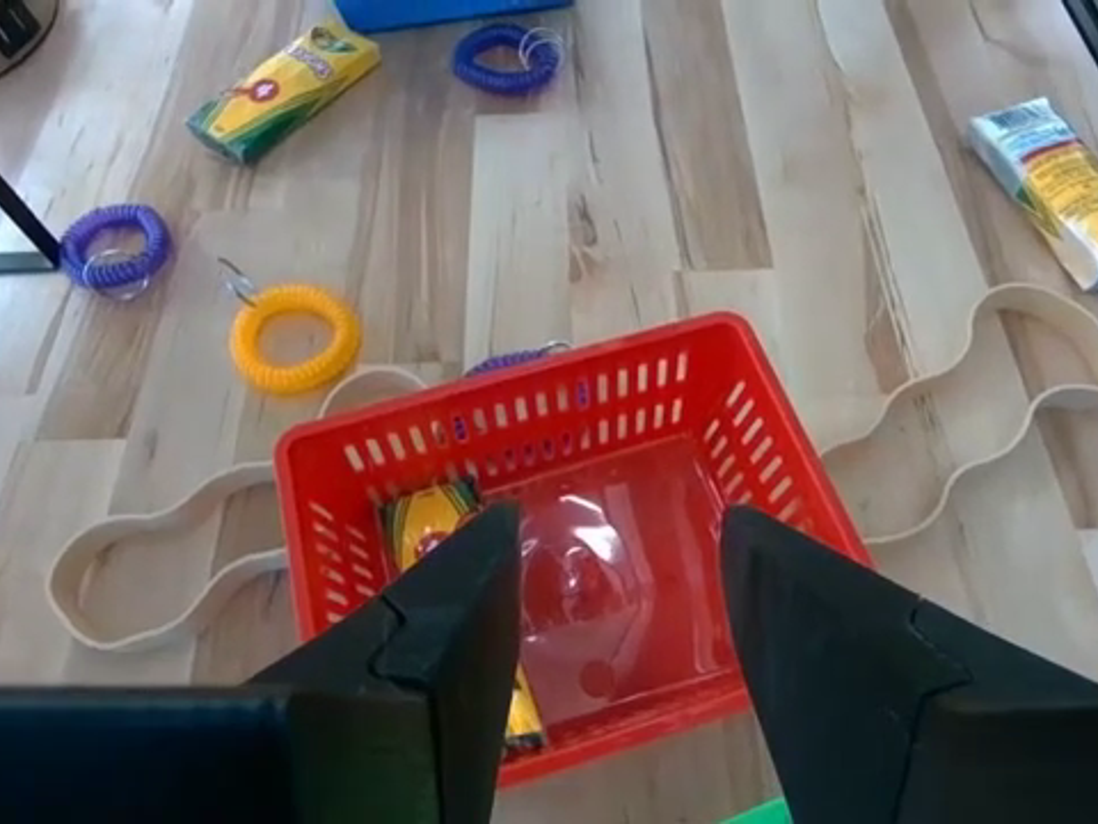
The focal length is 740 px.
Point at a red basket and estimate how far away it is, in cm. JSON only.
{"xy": [641, 431], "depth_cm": 27.3}
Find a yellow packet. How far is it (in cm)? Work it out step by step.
Location: (243, 122)
Endpoints: (265, 62), (308, 121)
Apparent size = sqrt((308 - 265)^2 + (121 - 62)^2) = 73 px
Real size ≈ 3.6 cm
Distance from the camera = focal length * real size / apparent size = 740 * 3.6 / 73 = 36.5 cm
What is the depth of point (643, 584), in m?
0.25
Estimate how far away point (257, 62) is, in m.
0.40
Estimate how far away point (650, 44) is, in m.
0.39
